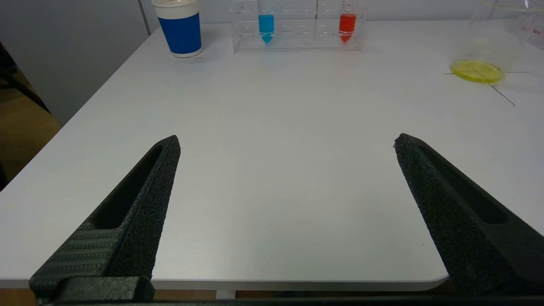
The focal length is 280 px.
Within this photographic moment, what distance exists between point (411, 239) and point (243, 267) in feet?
0.47

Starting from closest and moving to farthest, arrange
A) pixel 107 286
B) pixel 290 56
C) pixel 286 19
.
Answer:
pixel 107 286, pixel 290 56, pixel 286 19

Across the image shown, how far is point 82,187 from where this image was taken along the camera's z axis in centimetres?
29.0

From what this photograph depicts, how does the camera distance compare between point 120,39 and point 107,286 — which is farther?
point 120,39

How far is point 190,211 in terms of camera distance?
0.863ft

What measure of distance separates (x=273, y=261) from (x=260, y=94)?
262 millimetres

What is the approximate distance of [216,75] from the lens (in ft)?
1.53

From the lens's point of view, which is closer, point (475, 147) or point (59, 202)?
point (59, 202)

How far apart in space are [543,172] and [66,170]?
52.2cm

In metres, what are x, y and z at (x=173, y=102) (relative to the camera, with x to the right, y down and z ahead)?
(-0.142, -0.072, 0.407)

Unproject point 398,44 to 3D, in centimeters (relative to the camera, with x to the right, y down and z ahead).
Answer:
(25.5, -21.0, 54.0)

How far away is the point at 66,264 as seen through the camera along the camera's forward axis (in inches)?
2.51

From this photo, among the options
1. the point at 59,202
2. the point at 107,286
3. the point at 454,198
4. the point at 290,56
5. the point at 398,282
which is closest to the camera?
the point at 107,286

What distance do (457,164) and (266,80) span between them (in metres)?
0.29

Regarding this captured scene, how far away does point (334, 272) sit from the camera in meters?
0.22

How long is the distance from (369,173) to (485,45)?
334mm

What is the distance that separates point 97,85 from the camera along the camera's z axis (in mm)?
861

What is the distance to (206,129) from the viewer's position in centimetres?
35.6

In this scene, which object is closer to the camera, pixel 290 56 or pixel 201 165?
pixel 201 165

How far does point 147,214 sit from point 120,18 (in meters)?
0.80

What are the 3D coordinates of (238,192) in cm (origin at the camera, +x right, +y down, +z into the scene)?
(-3.1, 4.2, 27.8)

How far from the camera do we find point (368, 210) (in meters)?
0.26

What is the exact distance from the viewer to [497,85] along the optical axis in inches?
16.68
